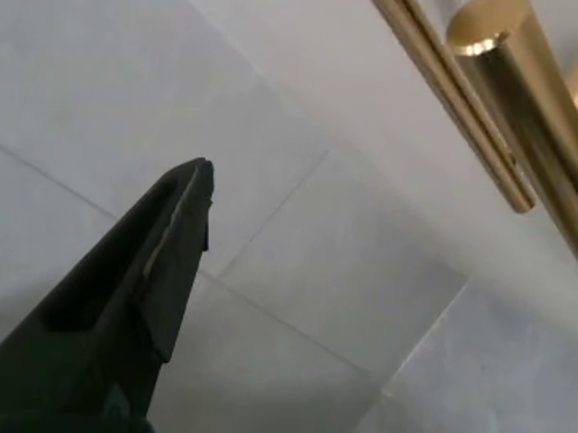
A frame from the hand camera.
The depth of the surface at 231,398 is 71.8 cm.
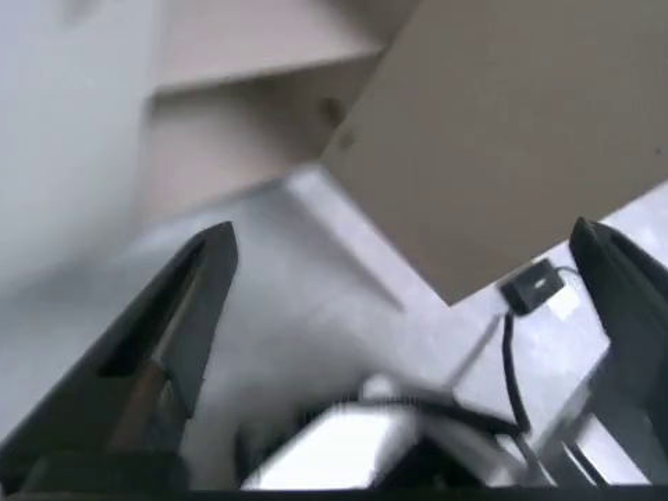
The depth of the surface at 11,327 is 67.1 cm.
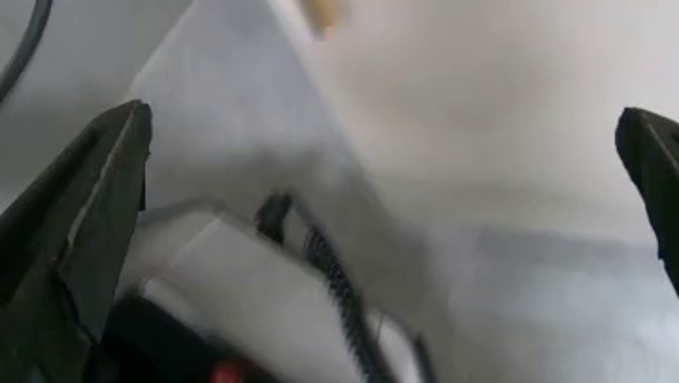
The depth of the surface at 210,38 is 90.2 cm.
